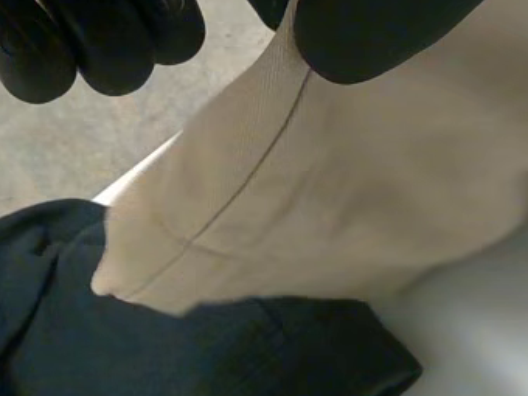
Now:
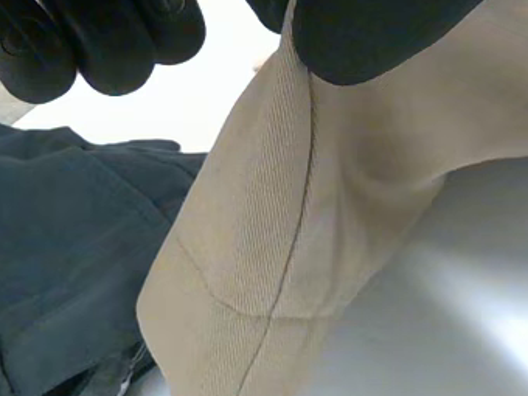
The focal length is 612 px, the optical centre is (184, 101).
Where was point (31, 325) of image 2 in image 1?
out of view
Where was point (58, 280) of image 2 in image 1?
[173, 389]
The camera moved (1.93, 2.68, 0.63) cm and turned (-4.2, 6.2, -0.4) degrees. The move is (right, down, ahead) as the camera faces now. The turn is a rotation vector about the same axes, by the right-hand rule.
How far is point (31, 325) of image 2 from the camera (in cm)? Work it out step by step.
Same point in image 1: out of view, so can't triangulate
Estimated depth ~ 22.1 cm
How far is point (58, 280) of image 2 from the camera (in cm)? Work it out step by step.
Same point in image 1: (173, 389)
Lens distortion: small
Corrected for the turn = (173, 389) rotated by (4.2, -6.2, 0.4) degrees = (106, 338)
Shift in y = 338 - 280 = 58 px
Pixels from centre = 338 - 101 = 237 px
Depth = (focal length * move down - pixels from centre * move ahead) / shift = (612 * 2.68 - 237 * 0.63) / 58 = (1640.16 - 149.31) / 58 = 1490.85 / 58 = 25.7 cm
